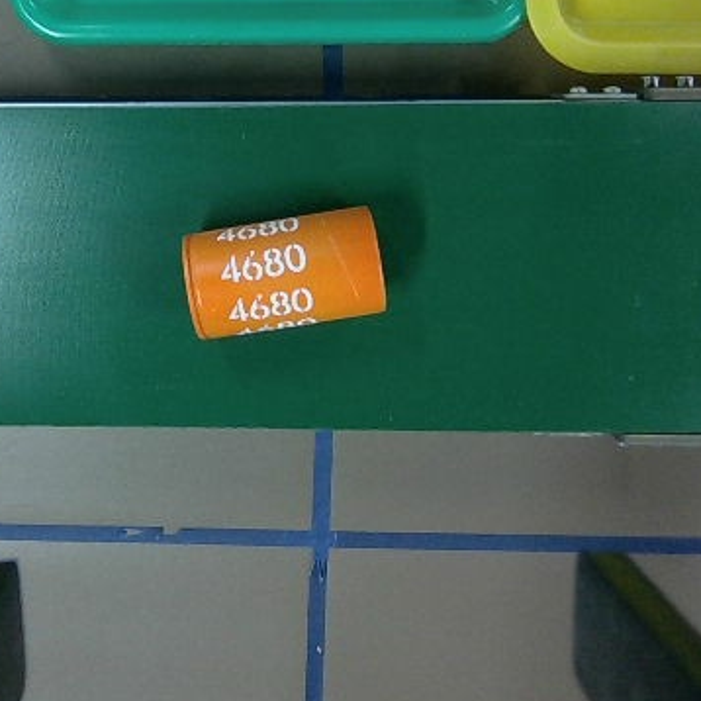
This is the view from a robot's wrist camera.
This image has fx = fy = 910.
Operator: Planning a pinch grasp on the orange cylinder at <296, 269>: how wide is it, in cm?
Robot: About 4.6 cm, judging by the image.
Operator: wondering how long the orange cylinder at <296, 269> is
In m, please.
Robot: My estimate is 0.082 m.
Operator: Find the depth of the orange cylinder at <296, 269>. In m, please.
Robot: Roughly 0.379 m from the viewpoint.
